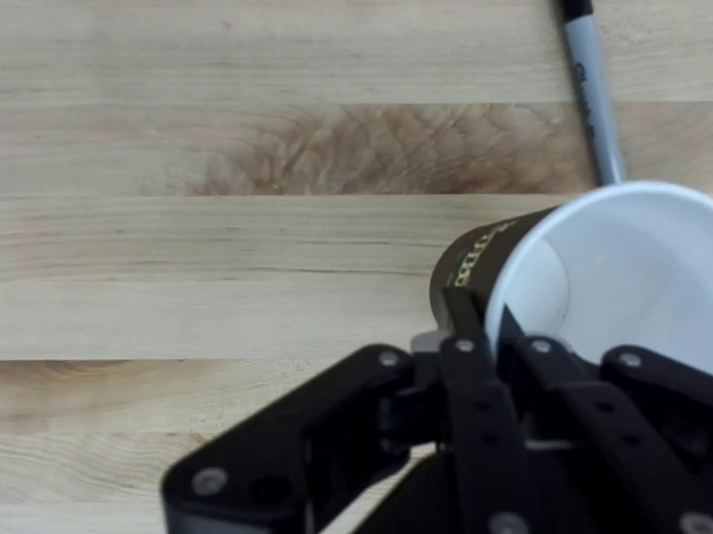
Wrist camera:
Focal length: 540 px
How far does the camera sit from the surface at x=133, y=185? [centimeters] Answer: Approximately 26.9 centimeters.
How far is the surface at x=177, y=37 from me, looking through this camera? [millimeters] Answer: I'd estimate 252 millimeters.
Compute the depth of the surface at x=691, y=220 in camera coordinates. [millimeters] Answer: Roughly 161 millimeters.
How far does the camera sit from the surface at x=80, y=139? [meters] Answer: It's 0.264 meters away.
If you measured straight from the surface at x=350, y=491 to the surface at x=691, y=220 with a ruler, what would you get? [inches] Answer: That's roughly 5.0 inches.
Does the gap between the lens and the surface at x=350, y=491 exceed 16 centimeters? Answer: No.
